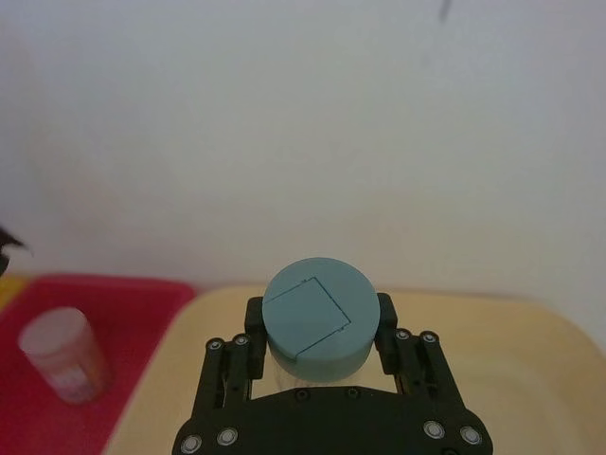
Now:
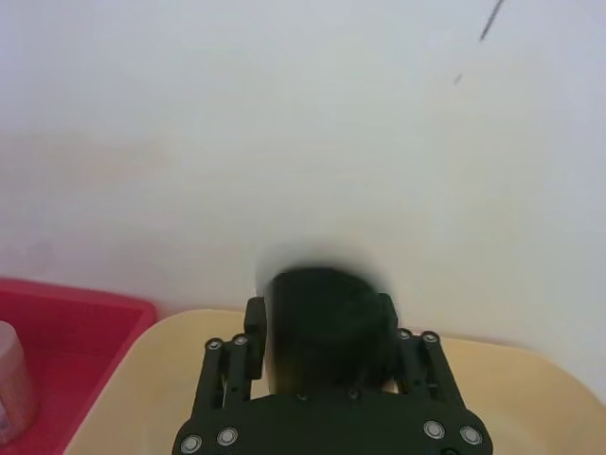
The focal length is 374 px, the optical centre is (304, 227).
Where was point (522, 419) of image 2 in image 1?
[530, 366]
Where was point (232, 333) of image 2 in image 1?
hidden
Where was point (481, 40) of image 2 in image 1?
[442, 21]
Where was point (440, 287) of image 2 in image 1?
[440, 251]
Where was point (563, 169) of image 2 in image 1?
[541, 131]
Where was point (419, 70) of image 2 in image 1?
[388, 58]
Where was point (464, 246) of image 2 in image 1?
[456, 212]
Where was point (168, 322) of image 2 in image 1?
[201, 300]
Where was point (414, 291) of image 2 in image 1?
[416, 256]
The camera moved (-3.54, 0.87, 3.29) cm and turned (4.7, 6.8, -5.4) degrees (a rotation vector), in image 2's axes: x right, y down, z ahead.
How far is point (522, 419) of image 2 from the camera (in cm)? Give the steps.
In image 1: (530, 366)
Lens distortion: small
With the camera's turn undone = (530, 366) rotated by (-4.7, -6.8, 5.4) degrees = (465, 411)
Shift in x = 465 − 522 = -57 px
Pixels from centre = 465 − 304 = 161 px
Depth = (focal length × move right − pixels from centre × move ahead) / shift = (374 × (-3.54) − 161 × 3.29) / (-57) = (-1323.96 − 529.69) / (-57) = -1853.65 / (-57) = 32.5 cm
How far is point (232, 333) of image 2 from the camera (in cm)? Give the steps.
In image 1: hidden, so can't triangulate
Depth ≈ 32.0 cm
